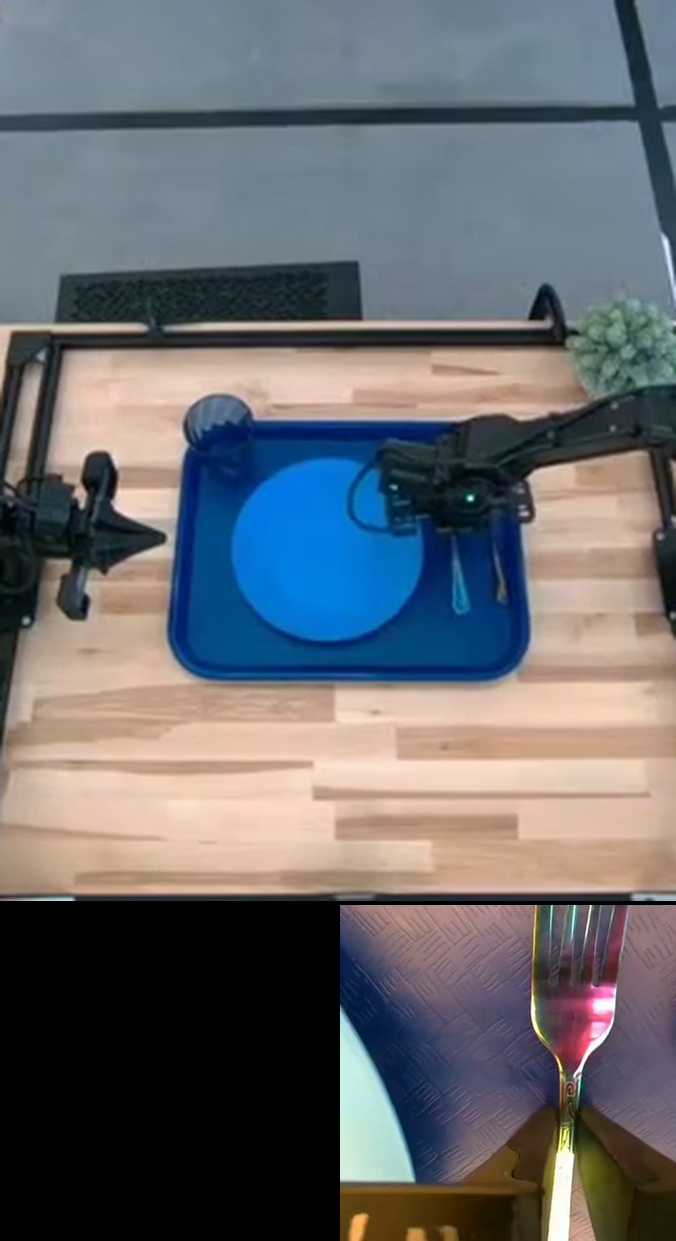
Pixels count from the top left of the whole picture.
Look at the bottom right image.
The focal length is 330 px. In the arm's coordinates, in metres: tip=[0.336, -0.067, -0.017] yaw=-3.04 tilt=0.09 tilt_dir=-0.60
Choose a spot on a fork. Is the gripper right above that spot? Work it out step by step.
Fork: pixel (580, 993)
Going straight down, the gripper lands at: (562, 1120)
Offset right in the image ≈ 0.004 m
Offset up in the image ≈ 0.043 m
Image right, in the arm's axes = (cos(yaw), sin(yaw)) = (cos(-3.04), sin(-3.04)) = (-0.995, -0.101)
Image up, in the arm's axes = (-sin(yaw), cos(yaw)) = (0.101, -0.995)
Move = offset right × image right + offset up × image up = 0.004 × (-0.995, -0.101) + 0.043 × (0.101, -0.995) = (0.000, -0.043) m
Goal = tip + move = (0.336, -0.067) + (0.000, -0.043) = (0.336, -0.110) m
Distance to move = √(0.000² + (-0.043)²) = 0.043 m
Lined up (within 0.02 m)? 0.043 ≥ 0.02, so no
